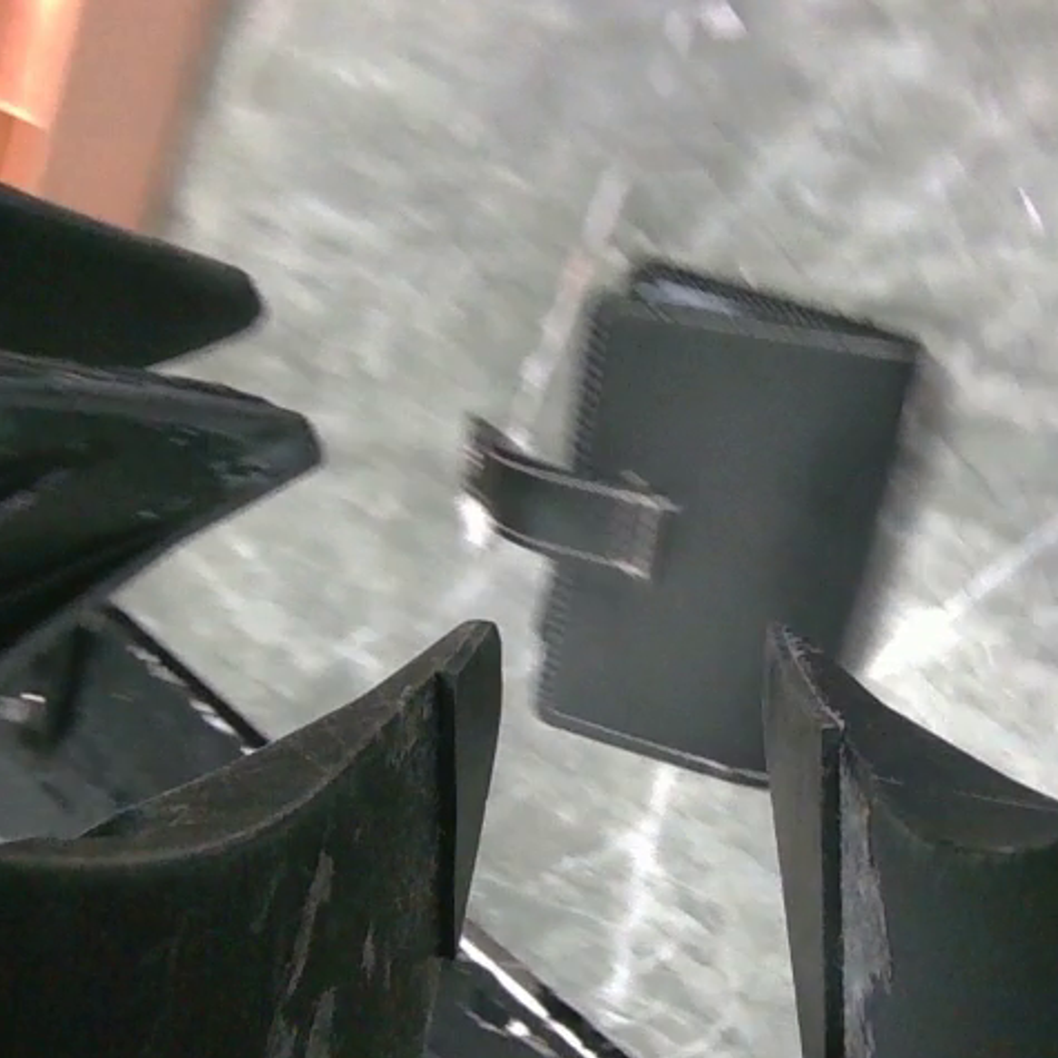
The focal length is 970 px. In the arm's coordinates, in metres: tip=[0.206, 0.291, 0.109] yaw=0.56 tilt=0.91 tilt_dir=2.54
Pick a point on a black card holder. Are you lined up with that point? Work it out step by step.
Black card holder: pixel (707, 517)
Spot straight below the gripper: (797, 594)
Offset right in the image ≈ -0.019 m
Offset up in the image ≈ 0.017 m
Image right, in the arm's axes = (cos(yaw), sin(yaw)) = (cos(0.56), sin(0.56)) = (0.847, 0.531)
Image up, in the arm's axes = (-sin(yaw), cos(yaw)) = (-0.531, 0.847)
Move = offset right × image right + offset up × image up = -0.019 × (0.847, 0.531) + 0.017 × (-0.531, 0.847) = (-0.025, 0.004) m
Target = tip + move = (0.206, 0.291) + (-0.025, 0.004) = (0.181, 0.295) m
Distance to move = √((-0.025)² + 0.004²) = 0.025 m
Lined up (within 0.02 m)? 0.025 ≥ 0.02, so no
